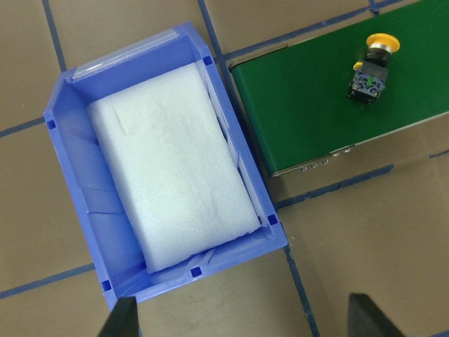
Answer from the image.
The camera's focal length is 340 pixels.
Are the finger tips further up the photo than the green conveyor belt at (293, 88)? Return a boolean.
false

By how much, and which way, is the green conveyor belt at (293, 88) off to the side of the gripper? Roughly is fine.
right by 9 cm

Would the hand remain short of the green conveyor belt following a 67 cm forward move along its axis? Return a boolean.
false

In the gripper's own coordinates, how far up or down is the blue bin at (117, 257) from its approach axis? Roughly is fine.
down by 6 cm

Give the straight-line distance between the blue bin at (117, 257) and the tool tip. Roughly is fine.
28 cm

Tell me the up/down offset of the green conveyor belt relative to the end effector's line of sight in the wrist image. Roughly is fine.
up by 14 cm

